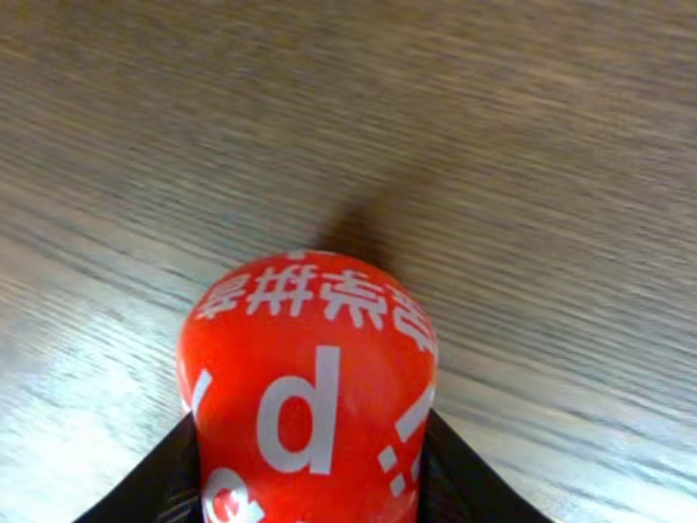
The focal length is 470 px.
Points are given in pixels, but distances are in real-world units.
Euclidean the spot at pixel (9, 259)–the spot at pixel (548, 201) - 17.0 cm.
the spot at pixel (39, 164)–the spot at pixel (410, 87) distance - 11.9 cm.
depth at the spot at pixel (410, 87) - 11.8 cm.
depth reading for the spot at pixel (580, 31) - 10.8 cm.
